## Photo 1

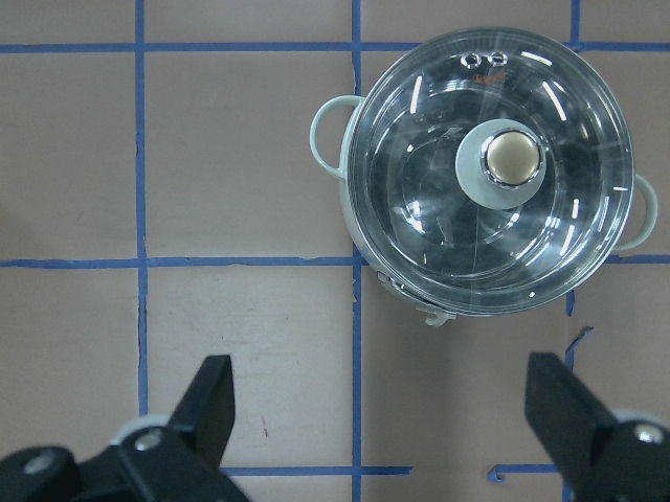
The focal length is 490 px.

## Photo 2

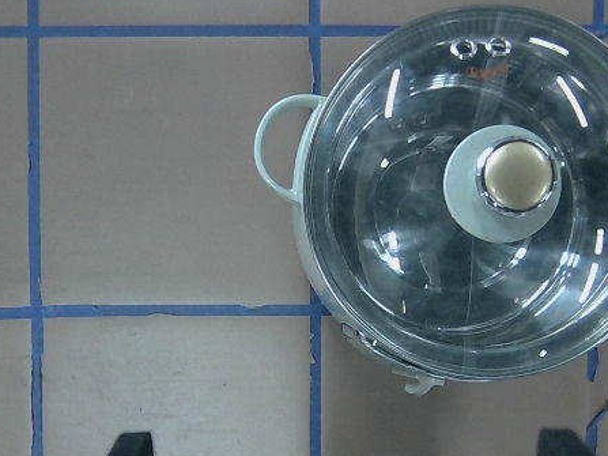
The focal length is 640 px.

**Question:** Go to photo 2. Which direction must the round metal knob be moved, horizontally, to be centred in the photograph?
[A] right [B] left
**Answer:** B

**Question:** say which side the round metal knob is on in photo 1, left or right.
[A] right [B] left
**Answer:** A

